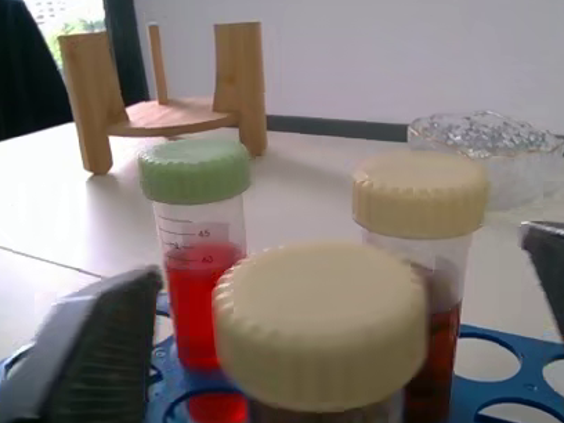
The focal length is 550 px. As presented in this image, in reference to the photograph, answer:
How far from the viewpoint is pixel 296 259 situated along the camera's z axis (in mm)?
94

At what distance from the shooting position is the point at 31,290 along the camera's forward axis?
1.072 feet

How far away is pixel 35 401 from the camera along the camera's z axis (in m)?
0.06

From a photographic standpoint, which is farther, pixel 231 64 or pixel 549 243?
pixel 231 64

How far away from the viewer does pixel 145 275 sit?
0.09 meters

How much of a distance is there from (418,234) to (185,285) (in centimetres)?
7.7

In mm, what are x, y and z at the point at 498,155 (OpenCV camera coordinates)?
(167, -43, 426)

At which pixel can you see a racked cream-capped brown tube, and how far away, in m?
(321, 360), 0.075 m

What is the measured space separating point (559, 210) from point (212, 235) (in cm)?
36.2

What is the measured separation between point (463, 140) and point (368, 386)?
402 mm

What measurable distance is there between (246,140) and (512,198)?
0.28m

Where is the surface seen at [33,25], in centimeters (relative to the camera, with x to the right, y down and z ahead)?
(-45.0, -33.7, 99.3)

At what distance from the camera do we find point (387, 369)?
3.12 inches

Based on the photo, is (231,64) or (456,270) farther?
(231,64)

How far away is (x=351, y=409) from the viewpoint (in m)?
0.08

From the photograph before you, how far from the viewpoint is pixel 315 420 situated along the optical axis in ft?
0.28

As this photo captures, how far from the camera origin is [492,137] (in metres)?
0.45

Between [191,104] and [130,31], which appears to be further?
[130,31]
